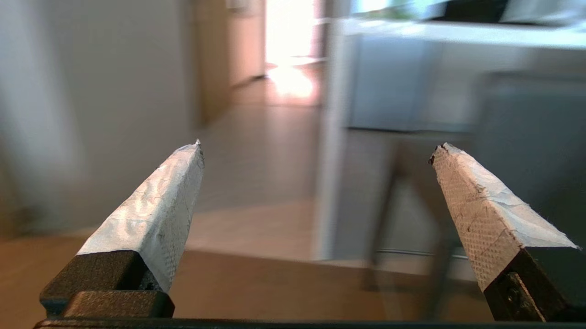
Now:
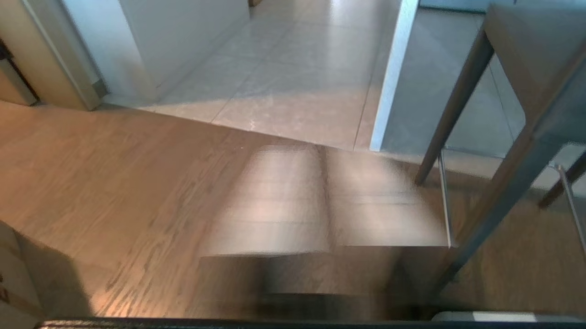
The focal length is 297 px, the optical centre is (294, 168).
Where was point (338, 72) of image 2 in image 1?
[281, 186]
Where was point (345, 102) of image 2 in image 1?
[289, 213]
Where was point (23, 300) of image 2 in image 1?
out of view
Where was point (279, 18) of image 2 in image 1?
[224, 140]
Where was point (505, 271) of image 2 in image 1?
out of view
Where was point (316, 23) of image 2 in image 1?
[258, 143]
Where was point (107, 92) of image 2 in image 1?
[37, 217]
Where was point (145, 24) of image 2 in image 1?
[93, 151]
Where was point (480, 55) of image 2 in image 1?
[394, 172]
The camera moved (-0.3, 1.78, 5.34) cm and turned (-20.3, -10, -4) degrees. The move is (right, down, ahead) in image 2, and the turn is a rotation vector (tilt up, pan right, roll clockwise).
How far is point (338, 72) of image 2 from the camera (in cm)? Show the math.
In image 1: (281, 186)
Lens distortion: small
Without the rotation = (281, 186) rotated by (20.3, 10, 4) degrees = (337, 79)
Parallax in y = 79 − 72 = 7 px, too small to triangulate
Depth by eye ≈ 152.6 cm
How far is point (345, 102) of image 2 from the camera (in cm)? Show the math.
In image 1: (289, 213)
Lens distortion: small
Without the rotation = (289, 213) rotated by (20.3, 10, 4) degrees = (343, 108)
Parallax in y = 108 − 102 = 6 px, too small to triangulate
Depth by eye ≈ 135.2 cm
